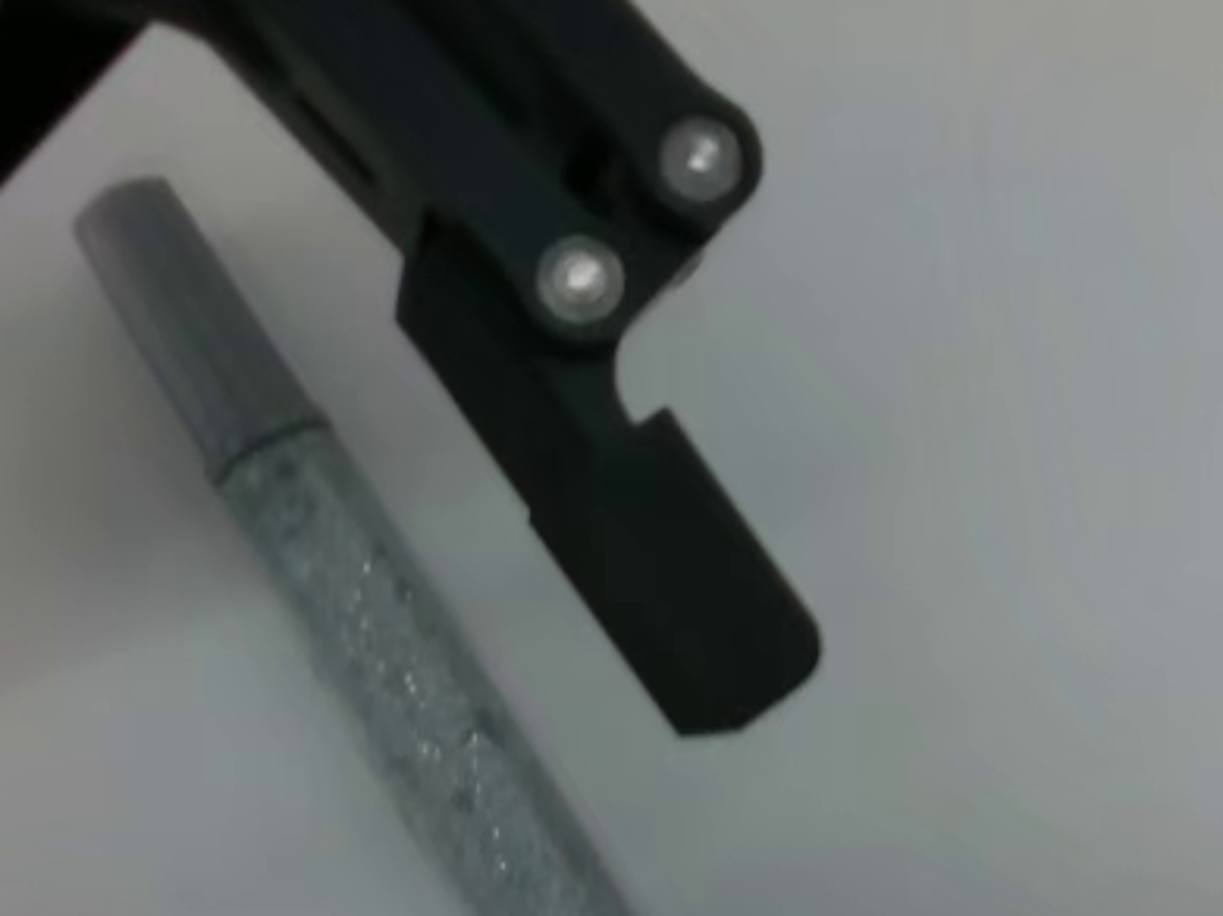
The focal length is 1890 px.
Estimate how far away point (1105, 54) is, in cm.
21.9
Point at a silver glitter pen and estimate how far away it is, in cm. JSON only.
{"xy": [431, 726], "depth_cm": 19.1}
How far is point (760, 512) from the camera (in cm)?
20.9
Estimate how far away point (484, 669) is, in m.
0.199
